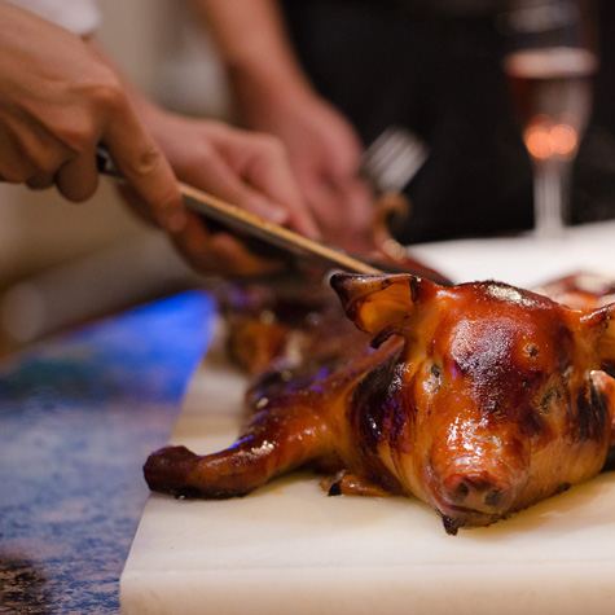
What is the direct line distance between the spot at pixel (609, 343) and the knife located at (249, 222)? Answer: Estimated: 26.9 cm.
What is the direct line distance between the spot at pixel (132, 442) and the spot at pixel (44, 500)? Answer: Estimated: 11.4 cm.
For this image, determine the depth of the knife located at (249, 222). Answer: It's roughly 115.5 cm from the lens.
i need the depth for the spot at pixel (44, 500) Answer: Depth: 113.9 cm.
From this vantage point, how far off is the spot at pixel (350, 413)? Answer: Roughly 107.1 cm.
Which is further off, the spot at pixel (609, 343) or the spot at pixel (132, 442)? Answer: It would be the spot at pixel (132, 442).
